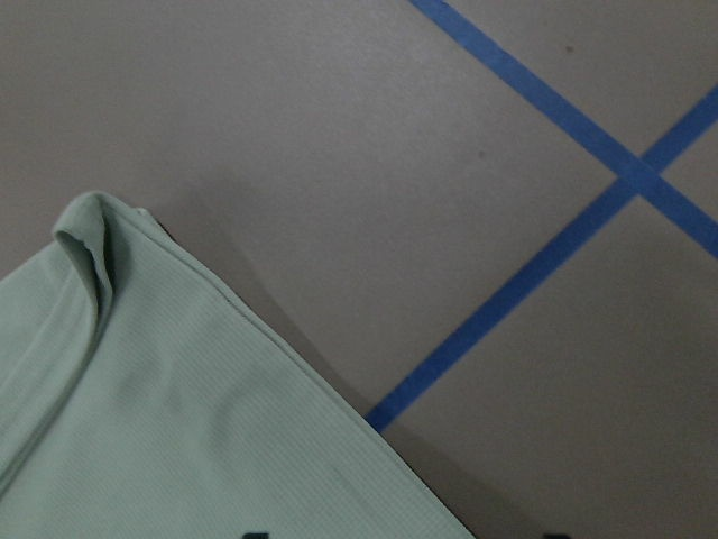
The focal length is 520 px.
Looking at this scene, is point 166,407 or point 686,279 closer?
point 686,279

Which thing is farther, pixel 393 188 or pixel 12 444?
pixel 12 444

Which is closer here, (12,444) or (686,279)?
(686,279)

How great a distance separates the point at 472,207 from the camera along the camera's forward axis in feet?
0.731

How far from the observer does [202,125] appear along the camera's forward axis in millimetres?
271

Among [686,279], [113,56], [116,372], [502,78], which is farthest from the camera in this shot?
[113,56]

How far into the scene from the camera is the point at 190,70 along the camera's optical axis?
27.7cm

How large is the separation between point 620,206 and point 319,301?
0.133 metres

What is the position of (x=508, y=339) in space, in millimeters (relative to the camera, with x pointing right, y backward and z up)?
(61, -213, -30)

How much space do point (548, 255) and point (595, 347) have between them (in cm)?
4.0

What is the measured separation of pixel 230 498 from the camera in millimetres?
236

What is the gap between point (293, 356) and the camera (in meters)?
0.240

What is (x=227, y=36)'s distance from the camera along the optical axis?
10.69 inches

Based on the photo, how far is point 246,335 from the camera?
243mm

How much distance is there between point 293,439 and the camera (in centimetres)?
22.6

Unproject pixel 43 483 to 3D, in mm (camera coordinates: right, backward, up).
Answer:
(-171, -278, -116)

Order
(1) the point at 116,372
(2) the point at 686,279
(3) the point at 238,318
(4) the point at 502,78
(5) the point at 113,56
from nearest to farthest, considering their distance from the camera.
1. (2) the point at 686,279
2. (4) the point at 502,78
3. (3) the point at 238,318
4. (1) the point at 116,372
5. (5) the point at 113,56

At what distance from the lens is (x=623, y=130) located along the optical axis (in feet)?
0.679

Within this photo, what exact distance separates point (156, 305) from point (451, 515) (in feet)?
0.558

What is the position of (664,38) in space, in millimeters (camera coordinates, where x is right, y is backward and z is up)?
(121, -205, 91)

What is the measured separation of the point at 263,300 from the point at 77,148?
0.148m

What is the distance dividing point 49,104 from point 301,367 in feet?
0.731

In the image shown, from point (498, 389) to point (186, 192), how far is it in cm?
18.1
